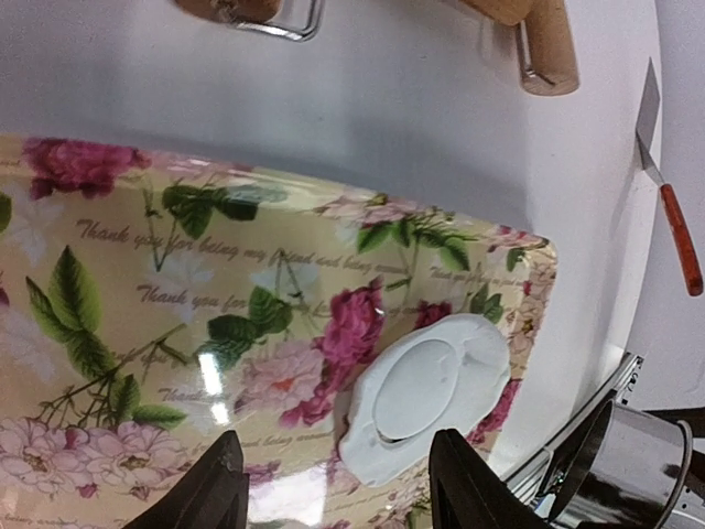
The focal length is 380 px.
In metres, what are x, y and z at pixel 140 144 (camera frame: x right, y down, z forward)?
(-0.057, -0.032, 0.093)

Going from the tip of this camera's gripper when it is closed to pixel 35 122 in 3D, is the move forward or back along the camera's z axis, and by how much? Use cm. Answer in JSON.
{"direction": "back", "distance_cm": 2.0}

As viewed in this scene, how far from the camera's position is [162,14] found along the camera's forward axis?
0.278 feet

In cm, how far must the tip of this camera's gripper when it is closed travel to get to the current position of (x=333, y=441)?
6.8

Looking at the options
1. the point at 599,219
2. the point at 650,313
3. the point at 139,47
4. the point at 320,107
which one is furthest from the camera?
the point at 650,313

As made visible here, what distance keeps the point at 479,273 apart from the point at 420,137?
0.257 ft

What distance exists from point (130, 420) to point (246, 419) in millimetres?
43

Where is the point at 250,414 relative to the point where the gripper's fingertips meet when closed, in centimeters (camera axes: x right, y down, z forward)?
(-3.5, 0.6, 3.5)

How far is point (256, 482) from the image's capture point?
13.7 cm

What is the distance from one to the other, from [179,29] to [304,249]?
0.082 meters

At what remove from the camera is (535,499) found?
37.4cm

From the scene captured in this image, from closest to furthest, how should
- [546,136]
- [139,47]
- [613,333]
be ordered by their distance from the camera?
[139,47] < [546,136] < [613,333]

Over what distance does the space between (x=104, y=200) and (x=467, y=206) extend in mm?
149

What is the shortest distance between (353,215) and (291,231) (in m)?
0.023

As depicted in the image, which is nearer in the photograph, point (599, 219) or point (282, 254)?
point (282, 254)

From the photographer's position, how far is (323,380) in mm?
143

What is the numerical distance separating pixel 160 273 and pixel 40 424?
7.0 centimetres

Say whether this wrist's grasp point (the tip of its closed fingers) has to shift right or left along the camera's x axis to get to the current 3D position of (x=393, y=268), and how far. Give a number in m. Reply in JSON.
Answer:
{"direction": "right", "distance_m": 0.020}

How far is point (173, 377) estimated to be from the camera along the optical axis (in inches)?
4.33

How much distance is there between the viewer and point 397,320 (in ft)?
0.515

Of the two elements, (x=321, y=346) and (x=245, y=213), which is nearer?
(x=245, y=213)

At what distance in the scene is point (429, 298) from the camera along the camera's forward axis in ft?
0.540

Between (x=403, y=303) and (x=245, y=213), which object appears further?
(x=403, y=303)

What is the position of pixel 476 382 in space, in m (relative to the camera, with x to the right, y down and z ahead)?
(0.072, 0.067, 0.185)

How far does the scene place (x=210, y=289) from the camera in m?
0.112

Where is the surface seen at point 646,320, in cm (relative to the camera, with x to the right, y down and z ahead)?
(47.8, 9.7, 45.3)

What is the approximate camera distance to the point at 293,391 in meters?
0.136
